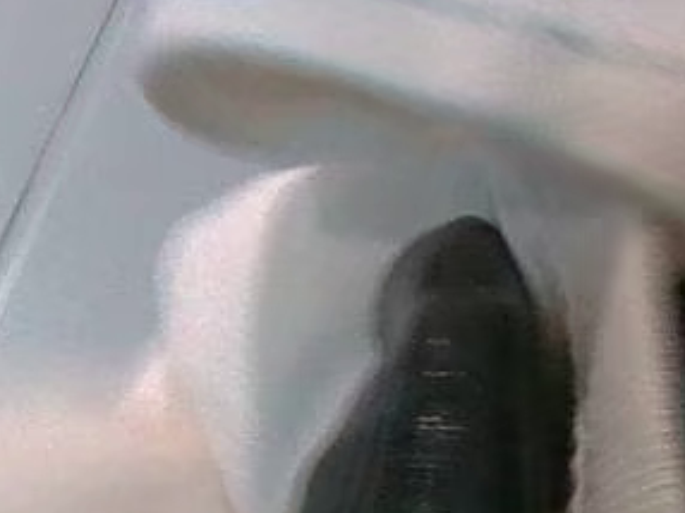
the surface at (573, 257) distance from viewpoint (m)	0.070
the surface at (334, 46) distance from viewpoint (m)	0.097
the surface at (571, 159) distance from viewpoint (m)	0.073
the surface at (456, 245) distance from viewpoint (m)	0.069
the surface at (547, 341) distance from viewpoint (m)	0.065
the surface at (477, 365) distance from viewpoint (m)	0.062
